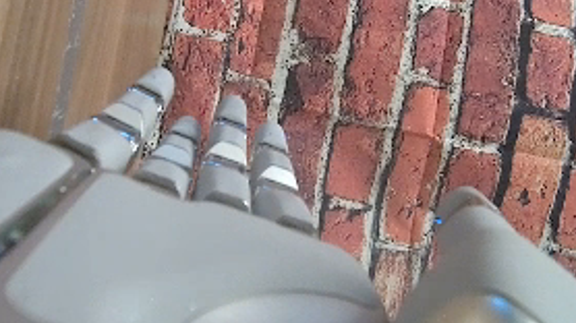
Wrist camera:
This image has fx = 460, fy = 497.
Input: Say the depth of the spot at pixel (7, 67). Round it. Don't use digits.
Output: Eighteen centimetres.
Input: What's the distance from my viewpoint to the spot at pixel (324, 168)? Round it. Don't use digits.
Output: Fifty-six centimetres.
Input: Quick check: how far is the spot at pixel (324, 168) from the spot at pixel (199, 87)? Round it. Don't use digits.
Output: Seventeen centimetres.
Input: Taking 30 centimetres as the threshold, is the spot at pixel (158, 21) beyond it from the camera? Return a boolean.
Output: True
Input: Determine whether the spot at pixel (512, 170) or the spot at pixel (23, 129) is closer to the camera.
Output: The spot at pixel (23, 129).
Input: Depth estimate for the spot at pixel (199, 87), please. Round it. Don't use digits.
Output: Fifty-two centimetres.
